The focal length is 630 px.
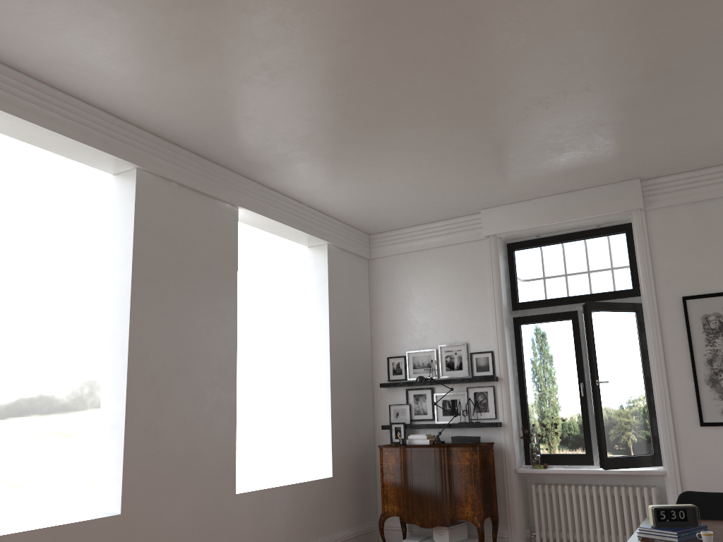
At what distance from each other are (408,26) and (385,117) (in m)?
1.25

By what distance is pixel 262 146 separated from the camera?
5.75 m

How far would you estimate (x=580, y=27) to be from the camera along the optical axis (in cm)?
413

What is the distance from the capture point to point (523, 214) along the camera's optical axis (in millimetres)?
7426

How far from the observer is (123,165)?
5226mm

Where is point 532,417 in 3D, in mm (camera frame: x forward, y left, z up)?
(7405, -2025, -1571)

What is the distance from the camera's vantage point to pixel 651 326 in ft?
21.8

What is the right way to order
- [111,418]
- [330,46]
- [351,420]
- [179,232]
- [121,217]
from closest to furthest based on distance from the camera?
1. [330,46]
2. [111,418]
3. [121,217]
4. [179,232]
5. [351,420]

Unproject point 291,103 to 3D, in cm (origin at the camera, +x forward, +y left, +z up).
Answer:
(498, 56, 144)

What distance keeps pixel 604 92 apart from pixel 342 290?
3.98 meters

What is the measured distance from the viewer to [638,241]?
6.84m

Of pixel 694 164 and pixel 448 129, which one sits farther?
pixel 694 164

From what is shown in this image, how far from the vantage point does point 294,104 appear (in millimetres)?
5007

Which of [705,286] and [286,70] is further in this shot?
[705,286]

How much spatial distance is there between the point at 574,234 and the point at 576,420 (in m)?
2.18

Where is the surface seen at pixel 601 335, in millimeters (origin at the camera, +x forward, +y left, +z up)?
(6741, -2589, -549)

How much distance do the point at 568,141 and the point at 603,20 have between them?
6.16 feet

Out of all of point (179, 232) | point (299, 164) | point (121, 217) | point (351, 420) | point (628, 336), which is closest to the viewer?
point (121, 217)

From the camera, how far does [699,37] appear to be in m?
4.28

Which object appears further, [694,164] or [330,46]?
[694,164]

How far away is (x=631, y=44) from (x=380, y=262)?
15.3 ft

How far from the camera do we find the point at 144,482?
4923 millimetres

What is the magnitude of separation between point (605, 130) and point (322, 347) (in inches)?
154
